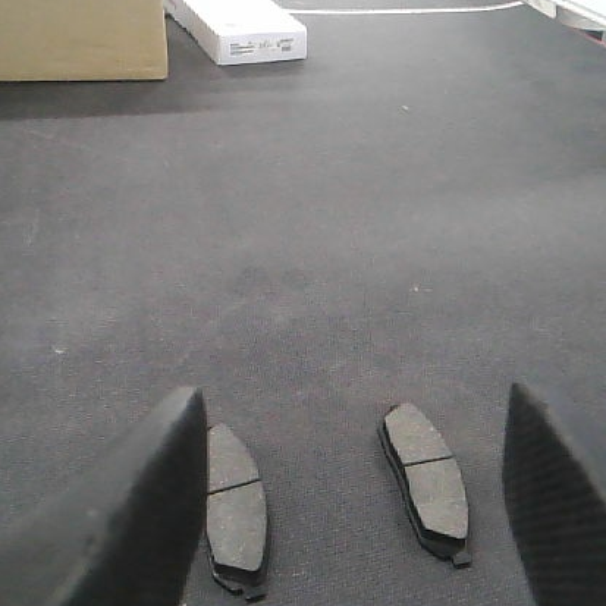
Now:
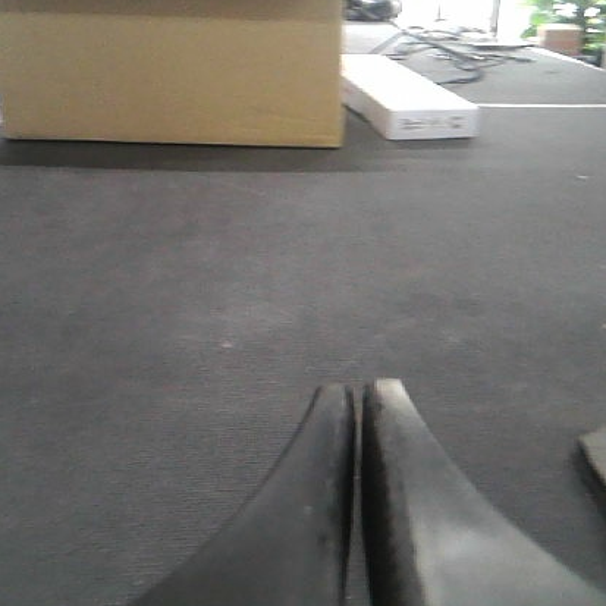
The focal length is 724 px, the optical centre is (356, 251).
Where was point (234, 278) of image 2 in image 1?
[61, 264]
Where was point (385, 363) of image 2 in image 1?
[217, 354]
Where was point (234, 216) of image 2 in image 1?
[56, 181]
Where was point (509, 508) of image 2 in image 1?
[323, 493]
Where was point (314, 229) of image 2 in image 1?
[143, 193]
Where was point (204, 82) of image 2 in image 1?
[6, 16]
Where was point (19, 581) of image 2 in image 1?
out of view
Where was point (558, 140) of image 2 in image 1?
[385, 58]
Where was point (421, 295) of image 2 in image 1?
[251, 268]
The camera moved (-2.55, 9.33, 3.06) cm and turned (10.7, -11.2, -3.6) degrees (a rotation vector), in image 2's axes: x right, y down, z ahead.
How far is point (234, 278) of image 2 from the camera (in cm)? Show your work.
Same point in image 1: (61, 264)
Lens distortion: small
With the camera's turn undone = (61, 264) rotated by (-10.7, 11.2, 3.6) degrees = (208, 383)
Parallax in y = 383 − 278 = 105 px
Pixels from centre = 383 − 251 = 132 px
Depth = (focal length × move down − pixels from centre × move ahead) ÷ parallax = (724 × 9.33 − 132 × 3.06) ÷ 105 = (6754.92 − 403.92) ÷ 105 = 6351 ÷ 105 = 60.5 cm
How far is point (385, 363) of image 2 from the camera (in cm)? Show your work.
Same point in image 1: (217, 354)
Lens distortion: small
With the camera's turn undone = (217, 354) rotated by (-10.7, 11.2, 3.6) degrees = (347, 489)
Parallax in y = 489 − 363 = 126 px
Pixels from centre = 489 − 251 = 238 px
Depth = (focal length × move down − pixels from centre × move ahead) ÷ parallax = (724 × 9.33 − 238 × 3.06) ÷ 126 = (6754.92 − 728.28) ÷ 126 = 6026.64 ÷ 126 = 47.8 cm
